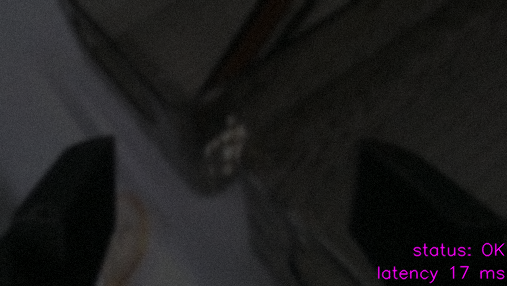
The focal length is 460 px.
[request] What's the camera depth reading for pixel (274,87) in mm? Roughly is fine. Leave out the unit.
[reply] 212
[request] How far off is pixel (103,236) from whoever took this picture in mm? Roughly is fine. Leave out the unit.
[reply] 90
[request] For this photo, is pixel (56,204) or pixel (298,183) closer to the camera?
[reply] pixel (56,204)
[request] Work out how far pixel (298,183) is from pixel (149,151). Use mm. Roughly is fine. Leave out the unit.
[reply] 91
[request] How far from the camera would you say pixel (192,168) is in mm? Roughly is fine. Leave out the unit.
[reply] 225
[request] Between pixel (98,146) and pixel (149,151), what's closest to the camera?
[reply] pixel (98,146)
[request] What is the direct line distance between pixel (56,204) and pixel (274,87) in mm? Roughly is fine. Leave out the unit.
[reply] 152
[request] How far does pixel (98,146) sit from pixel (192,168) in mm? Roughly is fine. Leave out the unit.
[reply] 133
